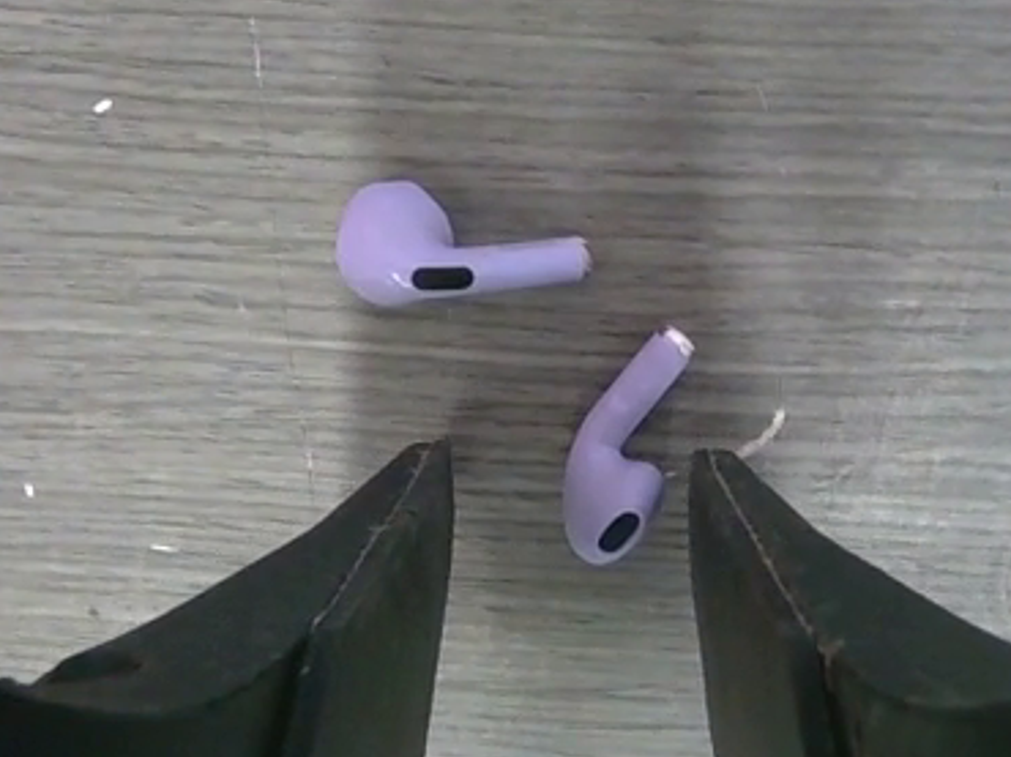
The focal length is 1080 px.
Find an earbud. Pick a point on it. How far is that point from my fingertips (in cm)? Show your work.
Where the fingertips would meet: pixel (567, 471), depth ~ 14.9 cm
Earbud: pixel (613, 493), depth ~ 14.2 cm
Forward = object depth - fingertip depth = 14.2 - 14.9 = -0.7 cm
Right of the fingertips ~ 0.6 cm
Down from the fingertips ~ 0.2 cm
Straight-line distance = sqrt(forward**2 + right**2 + down**2) = sqrt((-0.7)**2 + 0.6**2 + 0.2**2) = 0.9 cm
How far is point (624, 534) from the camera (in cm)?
14.1
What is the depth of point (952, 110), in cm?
14.2
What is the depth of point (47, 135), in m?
0.148
